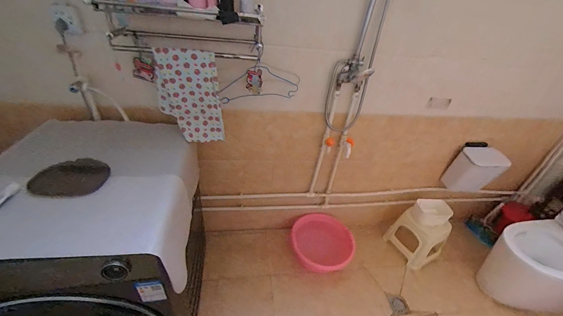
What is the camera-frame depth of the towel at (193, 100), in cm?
92.3
